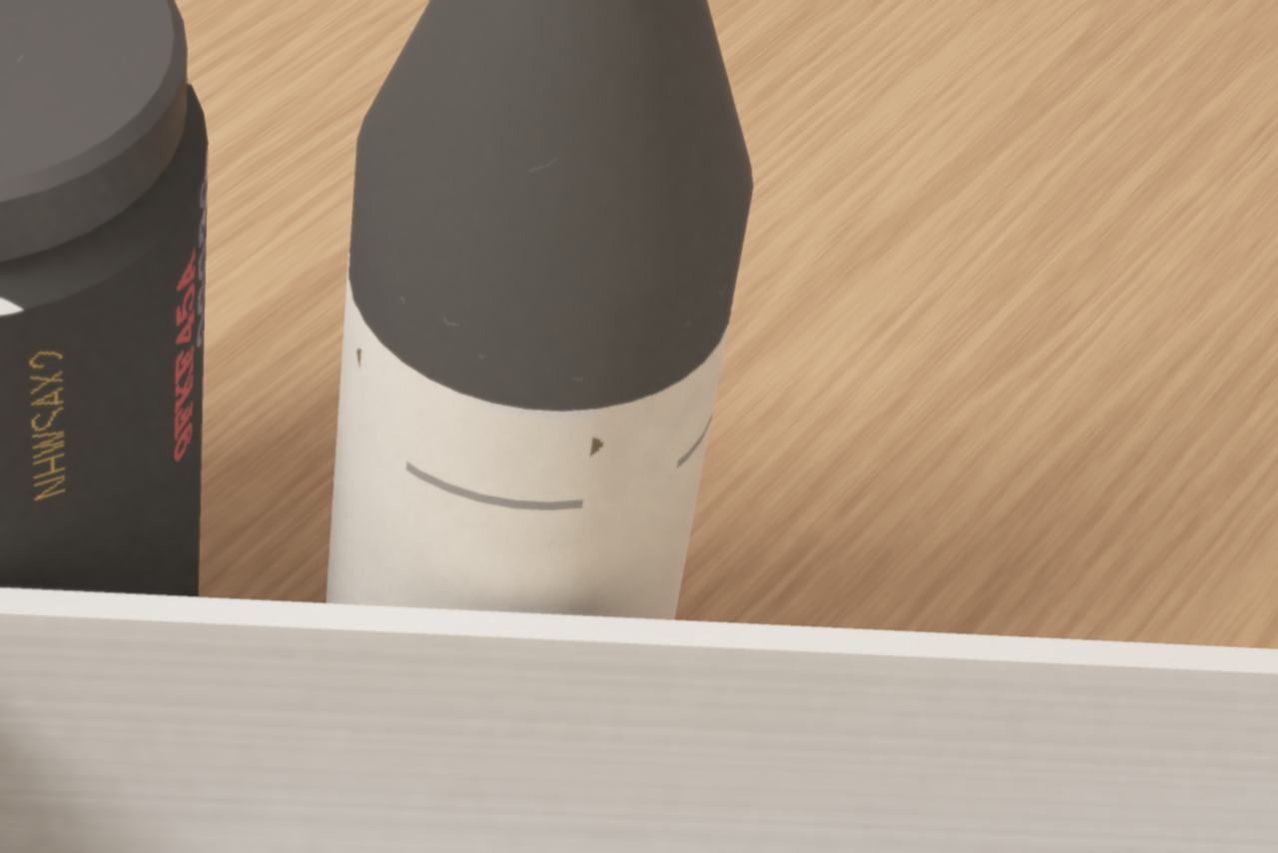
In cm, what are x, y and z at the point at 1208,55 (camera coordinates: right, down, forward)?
(13.9, -9.1, 72.6)

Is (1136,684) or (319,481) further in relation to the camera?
(319,481)

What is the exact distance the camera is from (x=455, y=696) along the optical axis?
470 millimetres

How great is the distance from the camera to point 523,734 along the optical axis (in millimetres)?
477

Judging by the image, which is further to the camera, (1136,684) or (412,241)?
(1136,684)

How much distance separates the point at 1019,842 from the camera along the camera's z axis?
50.2 cm

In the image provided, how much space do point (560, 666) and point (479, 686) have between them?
13 millimetres

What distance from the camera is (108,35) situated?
1.449ft

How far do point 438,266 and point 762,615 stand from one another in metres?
0.167

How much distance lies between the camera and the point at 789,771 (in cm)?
48.7

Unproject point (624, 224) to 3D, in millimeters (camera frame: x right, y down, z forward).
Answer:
(-2, -29, 422)

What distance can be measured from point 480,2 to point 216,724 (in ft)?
0.427

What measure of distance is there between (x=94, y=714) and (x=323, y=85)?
0.241 metres

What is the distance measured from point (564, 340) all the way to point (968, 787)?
0.115 m

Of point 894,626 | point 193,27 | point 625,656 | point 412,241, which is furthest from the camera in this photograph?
point 193,27

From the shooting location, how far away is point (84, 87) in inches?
17.02

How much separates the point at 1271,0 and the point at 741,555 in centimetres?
25.1

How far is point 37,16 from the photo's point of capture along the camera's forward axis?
443 mm

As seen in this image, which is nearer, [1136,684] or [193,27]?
[1136,684]

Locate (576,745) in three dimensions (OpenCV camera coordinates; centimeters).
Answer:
(-1.0, 5.2, 48.0)

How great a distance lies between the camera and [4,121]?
1.393 feet

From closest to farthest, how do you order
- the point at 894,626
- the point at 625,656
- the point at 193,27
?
the point at 625,656 → the point at 894,626 → the point at 193,27

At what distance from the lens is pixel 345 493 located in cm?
47.8
